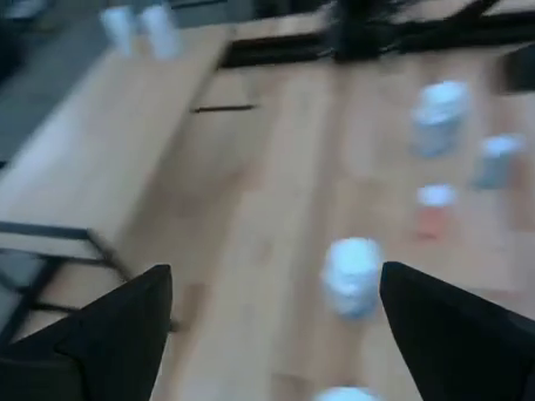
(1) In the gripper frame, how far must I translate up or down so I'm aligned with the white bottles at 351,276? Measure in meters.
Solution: 0.106 metres down
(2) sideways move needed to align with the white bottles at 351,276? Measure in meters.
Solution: 0.085 metres right
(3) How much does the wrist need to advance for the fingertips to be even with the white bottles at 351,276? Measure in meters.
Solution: 0.194 metres
